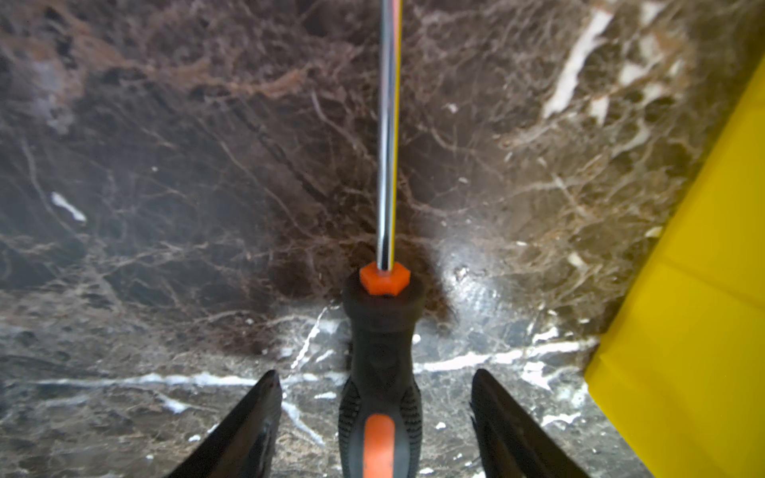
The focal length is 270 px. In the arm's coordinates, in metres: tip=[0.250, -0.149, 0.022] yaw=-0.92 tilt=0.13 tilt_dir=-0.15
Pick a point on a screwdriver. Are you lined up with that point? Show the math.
Screwdriver: at (383, 292)
Where the gripper would land: (374, 387)
Error right in the picture ~ 0.002 m
Error up in the picture ~ 0.040 m
Picture right, in the arm's axes = (cos(yaw), sin(yaw)) = (cos(-0.92), sin(-0.92)) = (0.606, -0.796)
Picture up, in the arm's axes = (-sin(yaw), cos(yaw)) = (0.796, 0.606)
Move = error right * picture right + error up * picture up = 0.002 * (0.606, -0.796) + 0.040 * (0.796, 0.606) = (0.033, 0.023) m
New position = tip + move = (0.250, -0.149) + (0.033, 0.023) = (0.283, -0.126) m
Distance to move = sqrt(0.033**2 + 0.023**2) = 0.040 m
Lined up (within 0.02 m)? 0.040 >= 0.02, so no
